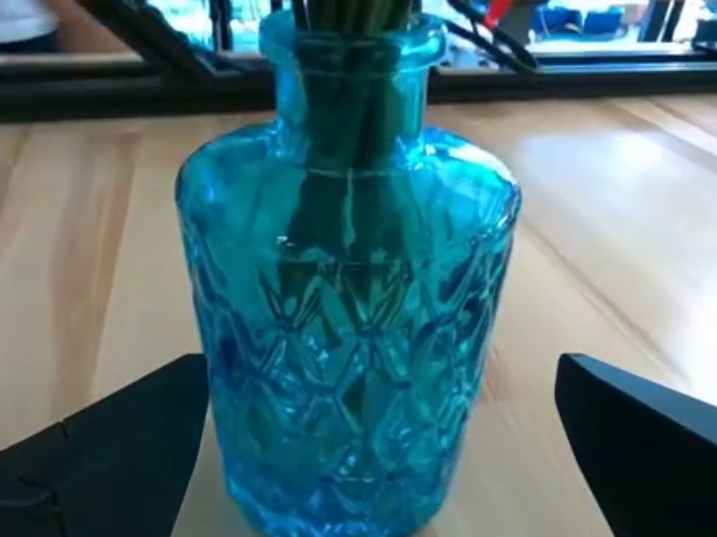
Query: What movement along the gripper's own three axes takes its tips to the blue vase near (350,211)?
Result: 0.4 inches left, 1.5 inches up, 0.5 inches back
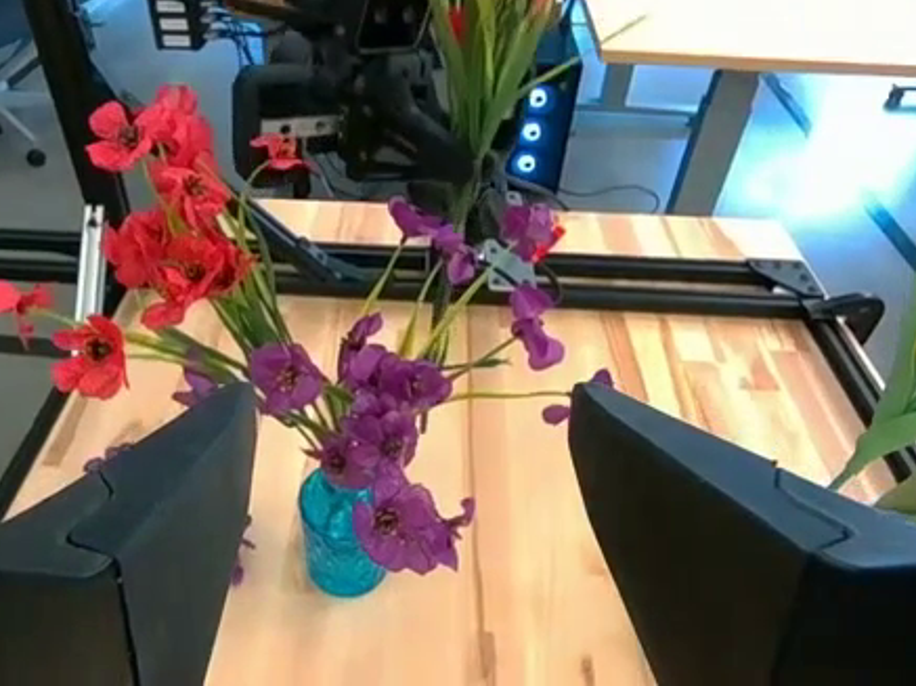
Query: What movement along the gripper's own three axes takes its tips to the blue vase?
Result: 0.9 inches left, 11.3 inches down, 11.0 inches forward
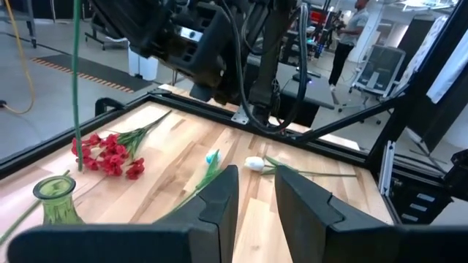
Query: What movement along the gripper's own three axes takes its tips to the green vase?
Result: 7.9 inches left, 3.3 inches down, 4.4 inches forward
